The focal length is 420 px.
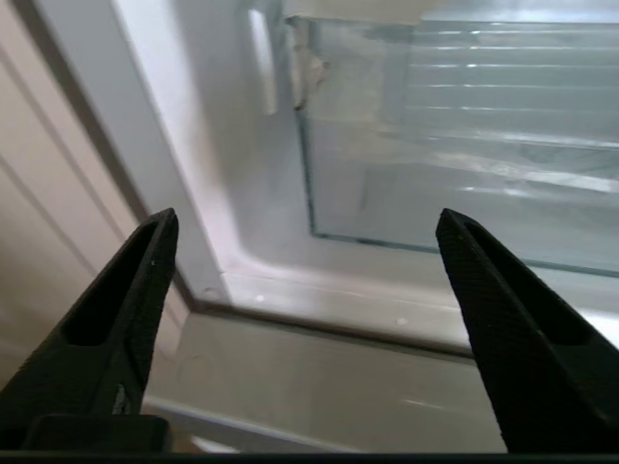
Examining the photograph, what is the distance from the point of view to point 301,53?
0.173 m

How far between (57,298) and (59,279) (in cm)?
5.1

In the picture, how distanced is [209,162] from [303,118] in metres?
0.048

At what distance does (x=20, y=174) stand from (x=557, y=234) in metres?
0.303

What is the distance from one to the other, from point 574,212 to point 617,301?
50 millimetres

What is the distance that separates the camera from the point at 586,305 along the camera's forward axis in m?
0.218

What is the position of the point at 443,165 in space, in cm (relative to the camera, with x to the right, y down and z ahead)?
(6.5, -3.3, 20.9)

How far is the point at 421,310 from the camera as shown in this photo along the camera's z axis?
23.5 cm

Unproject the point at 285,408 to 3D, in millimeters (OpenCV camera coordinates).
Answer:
(-14, 100, 235)

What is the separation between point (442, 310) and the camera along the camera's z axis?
0.233 m

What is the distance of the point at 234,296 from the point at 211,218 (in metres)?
0.067

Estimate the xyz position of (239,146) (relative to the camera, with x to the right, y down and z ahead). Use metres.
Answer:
(-0.033, -0.040, 0.191)

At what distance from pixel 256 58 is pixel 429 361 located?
0.191m

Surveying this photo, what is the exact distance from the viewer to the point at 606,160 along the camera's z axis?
19.1 cm

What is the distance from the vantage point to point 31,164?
0.231m

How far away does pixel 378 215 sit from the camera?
23.0 centimetres

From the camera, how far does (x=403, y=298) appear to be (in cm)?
23.2

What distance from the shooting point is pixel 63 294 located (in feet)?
1.233
